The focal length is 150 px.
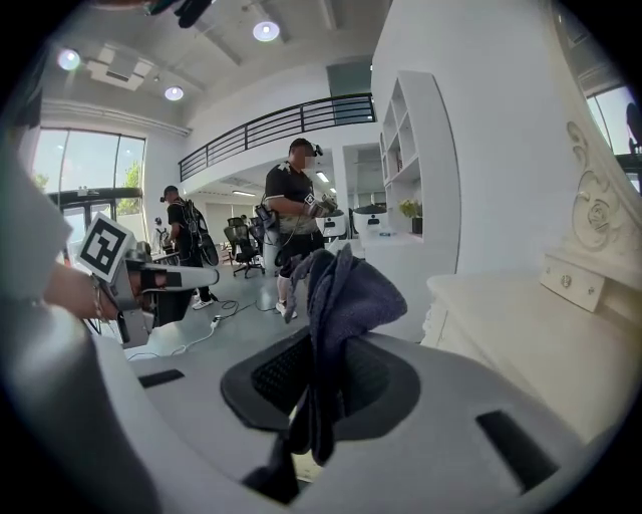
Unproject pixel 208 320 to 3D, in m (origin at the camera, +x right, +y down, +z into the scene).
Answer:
(-1.295, 0.787, 1.381)

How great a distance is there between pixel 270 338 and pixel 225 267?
3.238m

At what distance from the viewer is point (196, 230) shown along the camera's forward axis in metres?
1.566

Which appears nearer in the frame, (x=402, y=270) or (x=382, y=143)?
(x=402, y=270)

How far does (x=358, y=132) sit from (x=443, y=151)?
102.35 inches

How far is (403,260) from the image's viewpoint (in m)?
0.838

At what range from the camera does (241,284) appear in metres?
2.401

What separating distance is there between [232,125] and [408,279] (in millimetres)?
5259

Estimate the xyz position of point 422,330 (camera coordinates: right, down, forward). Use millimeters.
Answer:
(728, 577, 904)

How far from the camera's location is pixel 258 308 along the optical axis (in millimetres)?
1641

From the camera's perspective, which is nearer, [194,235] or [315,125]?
[194,235]

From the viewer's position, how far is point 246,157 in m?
3.126

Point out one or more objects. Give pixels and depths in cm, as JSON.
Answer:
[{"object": "dark blue cloth", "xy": [346, 287], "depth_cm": 9.4}]

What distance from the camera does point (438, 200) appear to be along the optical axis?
0.715 metres

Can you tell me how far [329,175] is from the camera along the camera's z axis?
4.574 metres

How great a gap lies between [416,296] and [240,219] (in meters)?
2.880

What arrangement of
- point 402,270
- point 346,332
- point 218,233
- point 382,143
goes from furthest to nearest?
point 218,233 > point 382,143 > point 402,270 > point 346,332

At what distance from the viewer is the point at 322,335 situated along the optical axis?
0.280 feet
